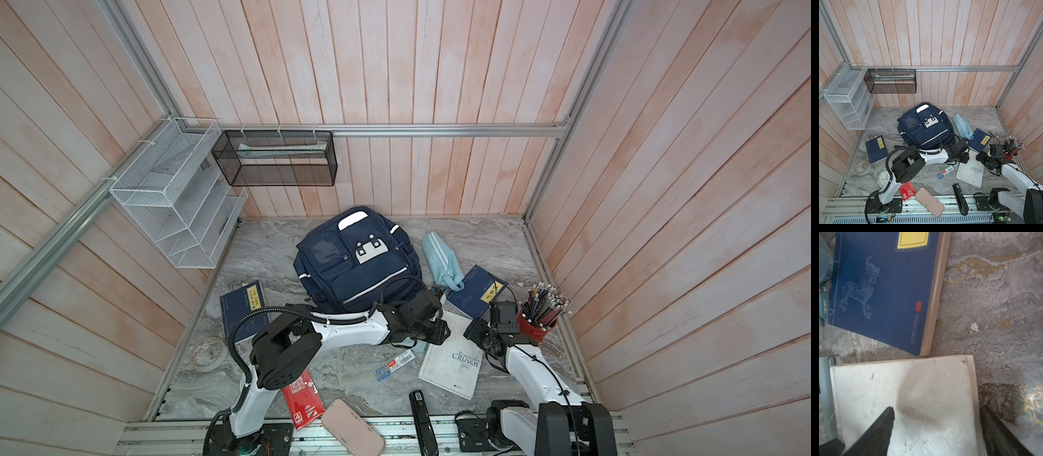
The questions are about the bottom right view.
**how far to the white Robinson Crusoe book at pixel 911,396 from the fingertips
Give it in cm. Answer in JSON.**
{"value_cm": 2.1}

